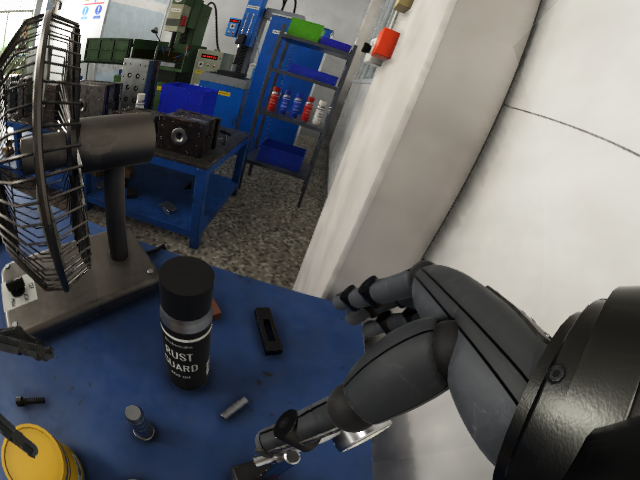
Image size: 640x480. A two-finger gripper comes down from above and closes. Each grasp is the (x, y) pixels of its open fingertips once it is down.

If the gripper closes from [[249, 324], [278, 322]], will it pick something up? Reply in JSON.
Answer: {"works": true}

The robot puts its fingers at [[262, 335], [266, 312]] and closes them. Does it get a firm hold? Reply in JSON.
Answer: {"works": false, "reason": "too_narrow"}

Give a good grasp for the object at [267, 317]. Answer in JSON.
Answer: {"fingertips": [[253, 332], [280, 330]]}

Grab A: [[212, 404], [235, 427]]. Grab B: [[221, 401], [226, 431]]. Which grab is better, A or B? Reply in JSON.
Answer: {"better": "A", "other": "slips"}

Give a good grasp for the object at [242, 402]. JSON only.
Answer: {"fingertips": [[225, 400], [242, 417]]}

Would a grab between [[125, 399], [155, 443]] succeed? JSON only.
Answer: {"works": true}

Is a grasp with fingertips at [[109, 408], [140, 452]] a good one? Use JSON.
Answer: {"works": false, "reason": "slips"}

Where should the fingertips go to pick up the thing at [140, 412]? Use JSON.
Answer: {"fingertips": [[124, 429], [153, 414]]}

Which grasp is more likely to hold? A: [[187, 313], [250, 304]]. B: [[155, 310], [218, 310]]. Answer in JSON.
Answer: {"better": "B", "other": "finger_hits_object"}

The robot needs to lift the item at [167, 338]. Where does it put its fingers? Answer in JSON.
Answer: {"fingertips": [[150, 294], [222, 297]]}

